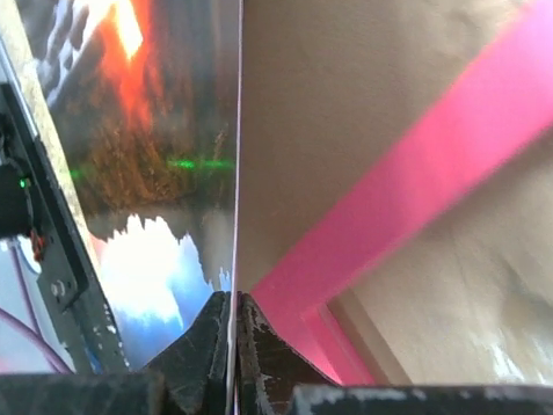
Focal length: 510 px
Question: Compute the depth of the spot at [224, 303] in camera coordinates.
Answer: 12.6 centimetres

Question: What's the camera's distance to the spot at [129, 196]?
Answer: 28.3 centimetres

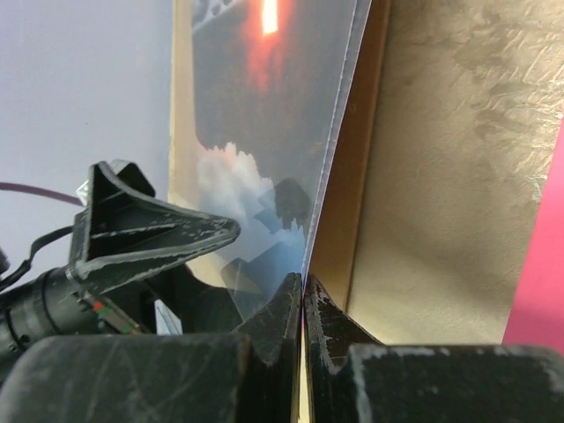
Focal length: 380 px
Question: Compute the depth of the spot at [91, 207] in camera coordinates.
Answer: 23.0 centimetres

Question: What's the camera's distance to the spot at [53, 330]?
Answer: 24.3 centimetres

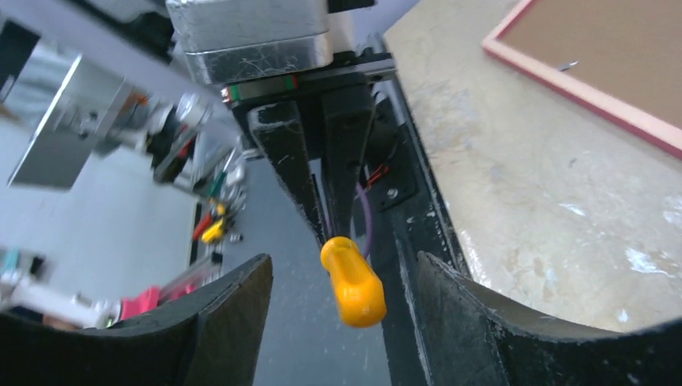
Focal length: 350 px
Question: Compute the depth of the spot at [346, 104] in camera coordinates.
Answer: 15.2 centimetres

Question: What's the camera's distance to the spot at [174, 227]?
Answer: 271.0 centimetres

